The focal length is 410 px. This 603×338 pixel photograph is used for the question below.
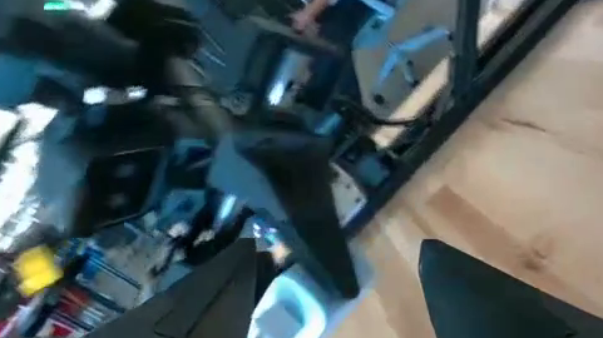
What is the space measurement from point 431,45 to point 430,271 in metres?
2.90

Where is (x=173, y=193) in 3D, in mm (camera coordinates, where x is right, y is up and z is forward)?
(-66, -13, 209)

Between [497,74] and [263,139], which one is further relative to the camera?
[497,74]

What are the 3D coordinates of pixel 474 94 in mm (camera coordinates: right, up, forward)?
(204, 88, 480)

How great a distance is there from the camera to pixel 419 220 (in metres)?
0.44

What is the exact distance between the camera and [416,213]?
449 mm

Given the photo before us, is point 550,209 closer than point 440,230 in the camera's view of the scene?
Yes

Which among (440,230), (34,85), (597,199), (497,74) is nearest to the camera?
(34,85)

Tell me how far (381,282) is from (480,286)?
362mm

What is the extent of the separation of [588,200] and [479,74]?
236mm

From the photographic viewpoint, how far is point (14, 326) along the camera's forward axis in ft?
11.56

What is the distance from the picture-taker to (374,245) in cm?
47.2

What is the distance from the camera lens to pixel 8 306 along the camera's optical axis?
11.769ft

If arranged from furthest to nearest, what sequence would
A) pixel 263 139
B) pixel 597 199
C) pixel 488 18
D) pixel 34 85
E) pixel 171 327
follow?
1. pixel 488 18
2. pixel 597 199
3. pixel 34 85
4. pixel 263 139
5. pixel 171 327

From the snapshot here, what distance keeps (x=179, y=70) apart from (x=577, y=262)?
293mm

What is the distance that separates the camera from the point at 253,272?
0.08 meters

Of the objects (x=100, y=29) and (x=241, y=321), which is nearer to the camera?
(x=241, y=321)

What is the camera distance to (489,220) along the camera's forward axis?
0.36 meters

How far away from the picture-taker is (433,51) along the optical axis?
8.861ft

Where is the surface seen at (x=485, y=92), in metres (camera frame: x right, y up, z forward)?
(0.218, 0.091, 0.480)

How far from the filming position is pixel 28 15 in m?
0.19

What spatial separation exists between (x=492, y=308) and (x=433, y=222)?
365 millimetres

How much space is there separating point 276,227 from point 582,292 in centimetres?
22.2
